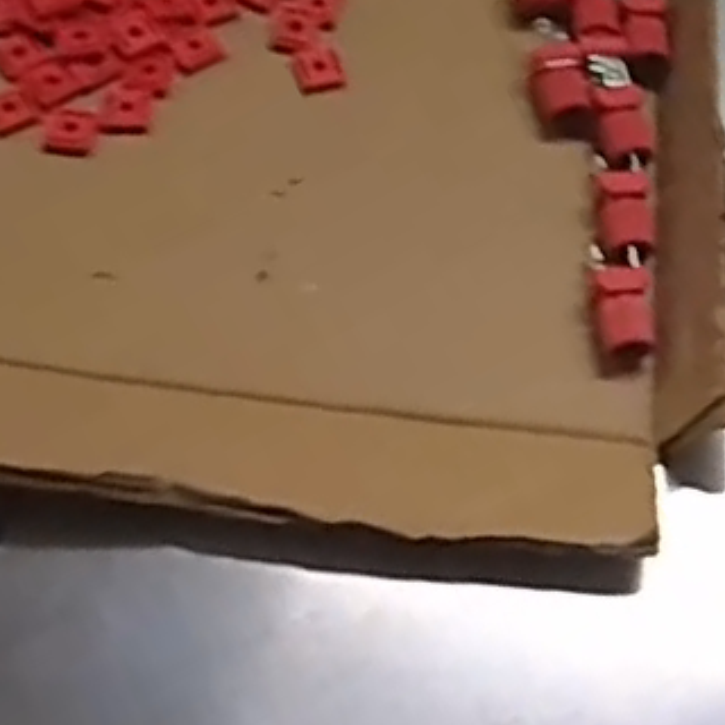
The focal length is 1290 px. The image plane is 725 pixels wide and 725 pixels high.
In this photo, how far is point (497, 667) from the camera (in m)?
0.427

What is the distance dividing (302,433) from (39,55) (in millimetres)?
141

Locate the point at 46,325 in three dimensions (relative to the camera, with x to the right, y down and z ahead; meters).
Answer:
(-0.080, -0.010, 0.339)

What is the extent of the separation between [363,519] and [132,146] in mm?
131

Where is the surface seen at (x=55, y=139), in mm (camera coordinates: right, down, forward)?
(-84, -62, 363)

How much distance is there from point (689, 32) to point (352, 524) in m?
0.177

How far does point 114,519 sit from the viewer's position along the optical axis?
1.009ft

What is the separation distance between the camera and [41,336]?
337 mm

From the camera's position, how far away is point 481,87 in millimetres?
378

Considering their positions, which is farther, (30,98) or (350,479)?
(30,98)

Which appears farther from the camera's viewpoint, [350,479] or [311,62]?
[311,62]

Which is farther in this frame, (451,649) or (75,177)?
(451,649)

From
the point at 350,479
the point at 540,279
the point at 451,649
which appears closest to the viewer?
the point at 350,479

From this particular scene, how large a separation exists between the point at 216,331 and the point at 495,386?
7.3 centimetres

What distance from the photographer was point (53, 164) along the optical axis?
0.360 m

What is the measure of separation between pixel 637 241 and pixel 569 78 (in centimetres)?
5.9

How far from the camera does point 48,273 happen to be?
347mm

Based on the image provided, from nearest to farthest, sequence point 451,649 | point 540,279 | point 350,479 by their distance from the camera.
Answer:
1. point 350,479
2. point 540,279
3. point 451,649

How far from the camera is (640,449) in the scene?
0.327 m

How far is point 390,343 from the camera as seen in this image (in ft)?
1.115

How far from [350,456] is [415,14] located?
0.495 feet

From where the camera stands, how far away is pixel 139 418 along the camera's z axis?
1.058 feet

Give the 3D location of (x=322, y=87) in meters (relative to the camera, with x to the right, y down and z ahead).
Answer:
(-0.012, -0.081, 0.376)
